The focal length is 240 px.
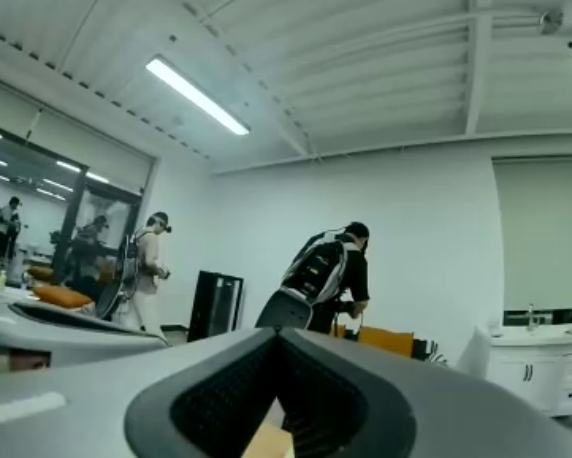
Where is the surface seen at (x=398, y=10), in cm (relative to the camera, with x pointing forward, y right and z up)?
(110.2, 74.0, 139.3)

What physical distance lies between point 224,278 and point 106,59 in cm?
280.5

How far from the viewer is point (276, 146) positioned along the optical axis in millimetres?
3116

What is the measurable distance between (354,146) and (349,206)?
69.4cm

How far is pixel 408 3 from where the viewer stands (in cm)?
103.9

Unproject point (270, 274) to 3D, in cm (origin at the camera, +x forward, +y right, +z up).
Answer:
(297.1, -19.7, -57.8)

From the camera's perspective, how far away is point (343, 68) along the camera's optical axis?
1.70 meters

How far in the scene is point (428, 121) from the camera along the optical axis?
6.946ft

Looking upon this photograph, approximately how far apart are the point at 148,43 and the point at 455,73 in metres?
2.61

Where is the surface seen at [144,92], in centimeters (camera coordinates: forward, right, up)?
(220.7, -159.8, 152.3)

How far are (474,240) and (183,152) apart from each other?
3.90m

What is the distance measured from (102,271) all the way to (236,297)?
6.186 ft

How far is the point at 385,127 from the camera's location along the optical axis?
7.760 ft

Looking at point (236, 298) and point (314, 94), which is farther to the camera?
point (236, 298)

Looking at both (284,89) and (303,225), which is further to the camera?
(303,225)

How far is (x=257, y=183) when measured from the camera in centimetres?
341.3

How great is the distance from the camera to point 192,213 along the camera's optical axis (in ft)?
11.83

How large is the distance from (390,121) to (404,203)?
882mm

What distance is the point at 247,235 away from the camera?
3.28 m

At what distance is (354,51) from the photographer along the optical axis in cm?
151.3

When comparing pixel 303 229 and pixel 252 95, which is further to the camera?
pixel 303 229
